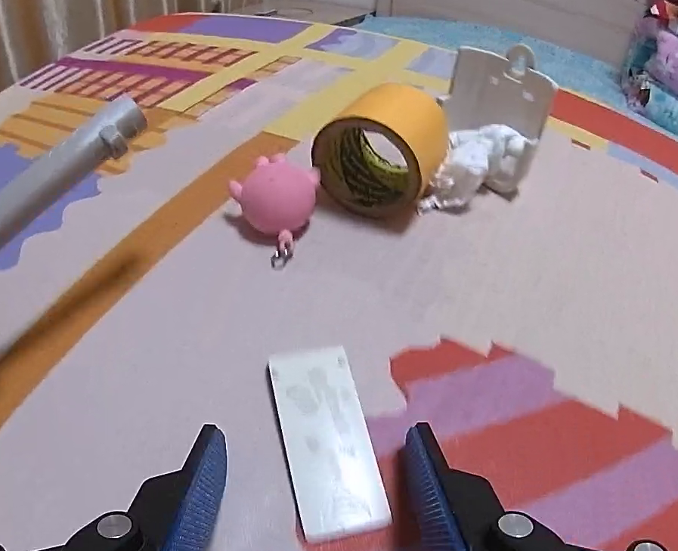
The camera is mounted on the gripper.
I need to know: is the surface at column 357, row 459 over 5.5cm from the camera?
yes

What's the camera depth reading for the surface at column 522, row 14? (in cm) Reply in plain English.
152.6cm, roughly.

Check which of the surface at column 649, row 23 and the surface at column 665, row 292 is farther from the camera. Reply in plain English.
It's the surface at column 649, row 23.

